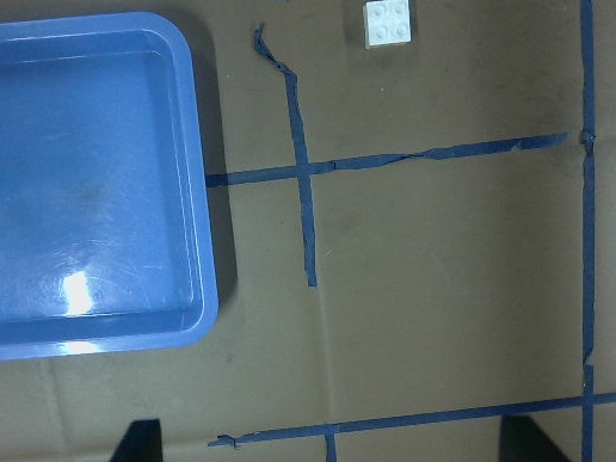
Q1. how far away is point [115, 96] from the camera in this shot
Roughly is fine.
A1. 17 inches

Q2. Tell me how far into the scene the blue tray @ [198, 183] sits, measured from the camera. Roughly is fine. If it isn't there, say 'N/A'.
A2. 17 inches

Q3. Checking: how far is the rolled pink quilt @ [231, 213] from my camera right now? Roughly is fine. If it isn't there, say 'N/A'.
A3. N/A

